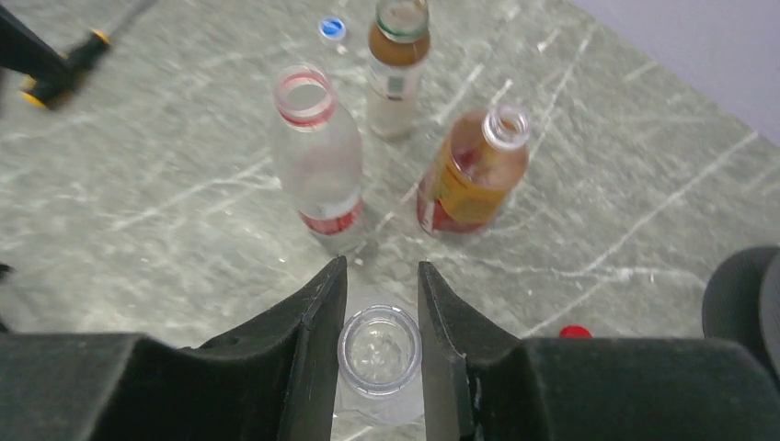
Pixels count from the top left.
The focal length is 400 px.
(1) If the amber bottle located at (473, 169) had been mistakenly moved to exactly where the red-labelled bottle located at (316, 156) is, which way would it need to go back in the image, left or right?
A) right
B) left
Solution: A) right
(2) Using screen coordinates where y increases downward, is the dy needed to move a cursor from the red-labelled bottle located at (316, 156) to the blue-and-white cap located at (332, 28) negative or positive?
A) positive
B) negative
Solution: B) negative
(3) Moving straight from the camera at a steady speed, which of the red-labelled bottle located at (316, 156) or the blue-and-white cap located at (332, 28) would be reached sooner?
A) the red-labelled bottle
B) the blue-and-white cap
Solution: A) the red-labelled bottle
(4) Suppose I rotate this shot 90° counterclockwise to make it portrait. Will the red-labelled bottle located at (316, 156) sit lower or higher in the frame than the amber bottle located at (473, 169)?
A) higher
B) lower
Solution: B) lower
